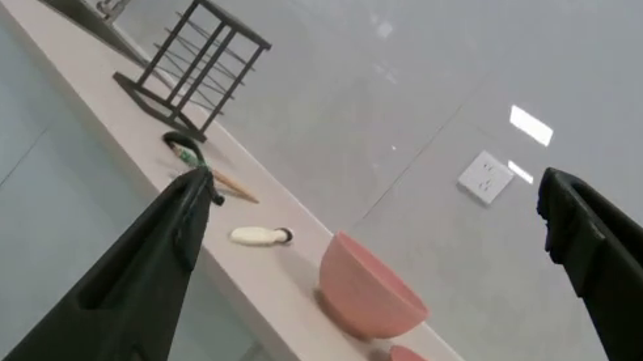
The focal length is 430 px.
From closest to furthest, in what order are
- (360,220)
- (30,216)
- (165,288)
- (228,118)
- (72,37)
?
(165,288)
(30,216)
(72,37)
(360,220)
(228,118)

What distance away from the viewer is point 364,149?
3.342 ft

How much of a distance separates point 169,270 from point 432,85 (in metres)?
0.966

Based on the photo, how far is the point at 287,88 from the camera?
1.162m

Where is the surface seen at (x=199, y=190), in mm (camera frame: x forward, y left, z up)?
(115, 32, -3)

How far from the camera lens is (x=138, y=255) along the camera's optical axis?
0.092 m

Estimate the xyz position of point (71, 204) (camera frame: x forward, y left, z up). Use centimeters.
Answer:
(51.0, 28.9, -2.9)

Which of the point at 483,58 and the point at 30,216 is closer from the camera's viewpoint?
the point at 30,216

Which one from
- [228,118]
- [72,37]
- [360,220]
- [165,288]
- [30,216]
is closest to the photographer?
[165,288]

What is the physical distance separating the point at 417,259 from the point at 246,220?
1.545 ft

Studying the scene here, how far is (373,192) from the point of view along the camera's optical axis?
3.219 feet

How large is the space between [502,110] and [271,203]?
1.743 ft

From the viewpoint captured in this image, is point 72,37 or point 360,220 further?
point 360,220

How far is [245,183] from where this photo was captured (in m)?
0.762

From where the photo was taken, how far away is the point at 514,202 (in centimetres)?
84.4

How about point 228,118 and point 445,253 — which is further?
point 228,118

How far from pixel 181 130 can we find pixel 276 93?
0.479m

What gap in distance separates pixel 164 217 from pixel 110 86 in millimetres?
660

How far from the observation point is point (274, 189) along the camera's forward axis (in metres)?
0.952

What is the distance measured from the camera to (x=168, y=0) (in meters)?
1.456

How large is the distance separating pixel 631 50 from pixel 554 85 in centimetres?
15.8

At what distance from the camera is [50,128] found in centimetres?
57.1

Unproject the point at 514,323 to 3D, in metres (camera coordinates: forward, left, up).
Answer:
(0.787, -0.369, -0.276)
